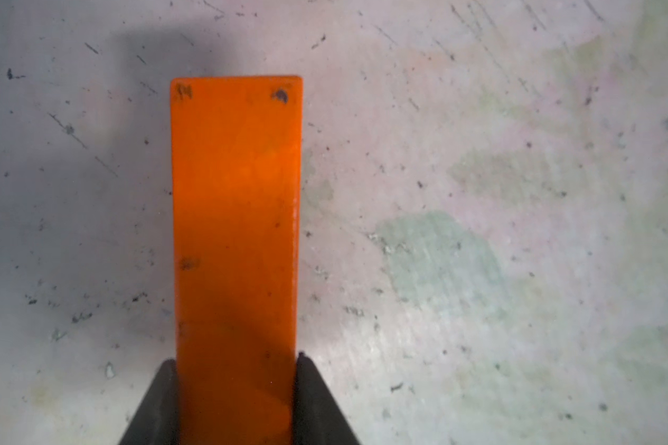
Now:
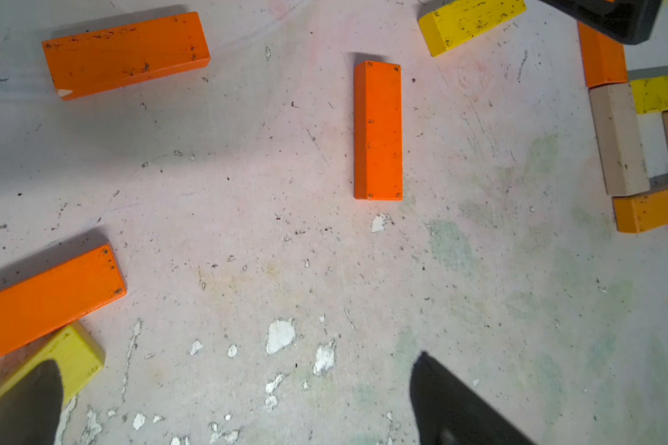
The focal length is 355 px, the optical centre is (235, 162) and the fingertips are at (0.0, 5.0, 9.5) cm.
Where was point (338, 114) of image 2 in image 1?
[111, 63]
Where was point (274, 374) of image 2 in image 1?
out of view
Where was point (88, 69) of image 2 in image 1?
out of view
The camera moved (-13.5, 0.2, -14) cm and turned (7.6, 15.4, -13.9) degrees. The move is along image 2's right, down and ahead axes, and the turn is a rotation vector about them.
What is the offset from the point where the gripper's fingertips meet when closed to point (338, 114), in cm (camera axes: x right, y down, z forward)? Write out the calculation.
Match in image 1: (111, 63)
Lens distortion: small
Corrected for the turn = (111, 63) rotated by (-7.6, -15.4, 13.9) degrees = (24, 61)
Parallax in x = 24 - 338 = -314 px
Pixels from centre = 24 - 235 = -211 px
Depth = (focal length * move right - pixels from centre * move ahead) / parallax = (355 * (-13.5) - (-211) * (-14)) / (-314) = (-4792.5 - 2954) / (-314) = -7746.5 / (-314) = 24.7 cm
Right of the camera: about 7.2 cm
Down from the camera: about -3.1 cm
Offset = (right, down, depth) - fingertips = (7.2, -3.1, 24.7) - (0.0, 5.0, 9.5) = (7.2, -8.1, 15.2) cm
Between the fingers? no
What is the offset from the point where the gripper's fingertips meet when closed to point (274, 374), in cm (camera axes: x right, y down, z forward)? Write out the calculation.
Match in image 1: out of view, so can't triangulate
Estimated depth: about 22.3 cm
Right of the camera: about 2.5 cm
Down from the camera: about 12.4 cm
Offset = (right, down, depth) - fingertips = (2.5, 12.4, 22.3) - (0.0, 5.0, 9.5) = (2.5, 7.4, 12.8) cm
Between the fingers? no
